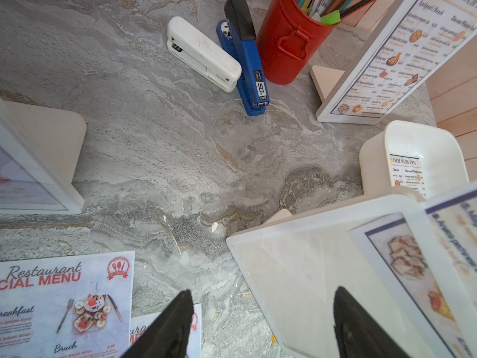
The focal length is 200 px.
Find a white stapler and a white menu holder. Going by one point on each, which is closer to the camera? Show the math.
White stapler: pixel (189, 45), depth ≈ 25.9 cm
White menu holder: pixel (304, 254), depth ≈ 16.8 cm
Comparison: 16.8 < 25.9
Closer to the camera: white menu holder
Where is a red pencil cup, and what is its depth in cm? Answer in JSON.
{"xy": [290, 35], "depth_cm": 25.9}
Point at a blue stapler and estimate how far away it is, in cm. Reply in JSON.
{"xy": [235, 29], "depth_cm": 28.0}
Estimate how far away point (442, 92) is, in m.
0.576
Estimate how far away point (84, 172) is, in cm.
22.1
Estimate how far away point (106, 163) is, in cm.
23.1
